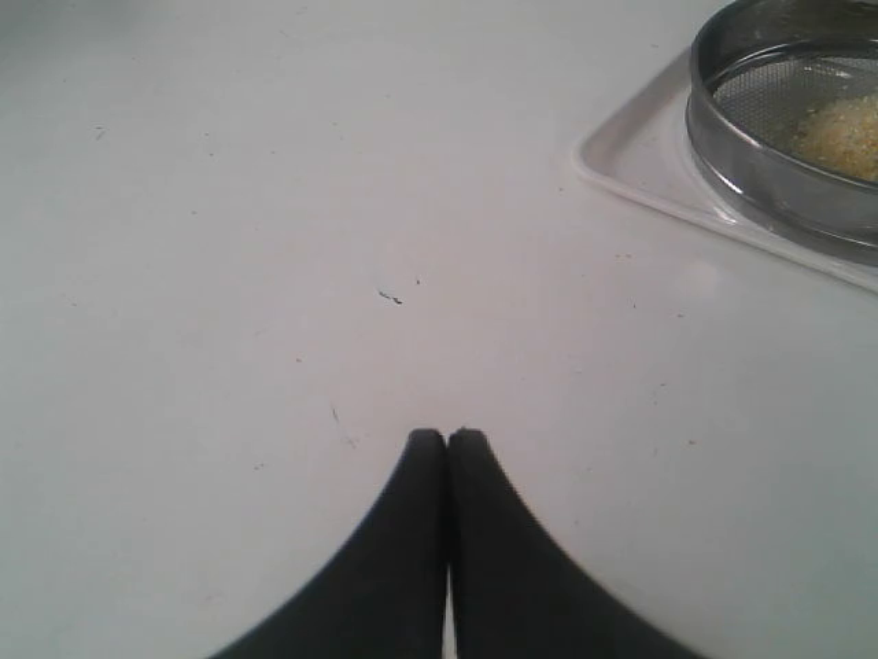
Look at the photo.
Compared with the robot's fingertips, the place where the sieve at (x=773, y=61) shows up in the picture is higher.
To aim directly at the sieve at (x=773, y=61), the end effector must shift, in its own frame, up.
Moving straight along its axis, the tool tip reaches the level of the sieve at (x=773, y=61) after 35 cm.
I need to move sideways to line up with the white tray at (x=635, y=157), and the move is 11 cm to the right.
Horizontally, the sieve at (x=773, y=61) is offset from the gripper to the right.
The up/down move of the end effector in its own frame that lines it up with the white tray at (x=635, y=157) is 1 cm up.
